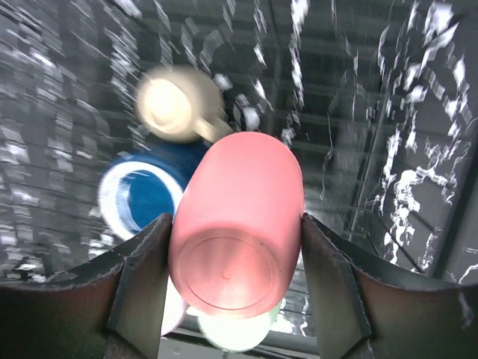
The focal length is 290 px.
Can you estimate how wide the pink cup at 239,216 actually is? I need it in millimetres. Return JSON.
Answer: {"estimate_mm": 57}
